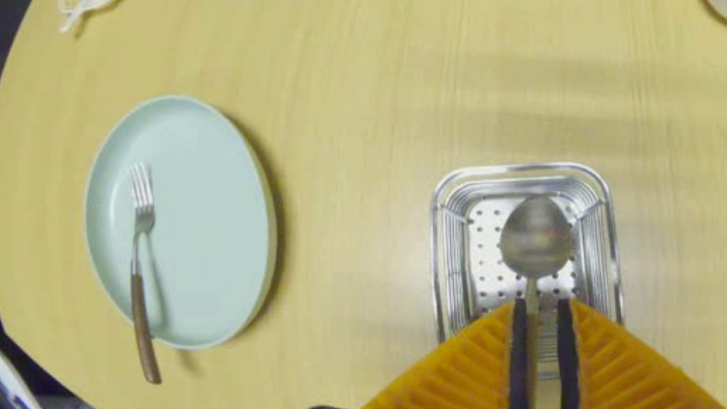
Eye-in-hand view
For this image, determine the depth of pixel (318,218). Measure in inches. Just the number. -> 12.0
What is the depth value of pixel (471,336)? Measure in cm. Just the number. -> 12.7
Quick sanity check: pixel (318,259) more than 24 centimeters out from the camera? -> yes
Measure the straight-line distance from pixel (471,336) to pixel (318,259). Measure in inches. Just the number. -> 7.2
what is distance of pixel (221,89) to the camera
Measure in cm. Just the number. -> 35.2
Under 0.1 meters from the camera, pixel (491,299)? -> no
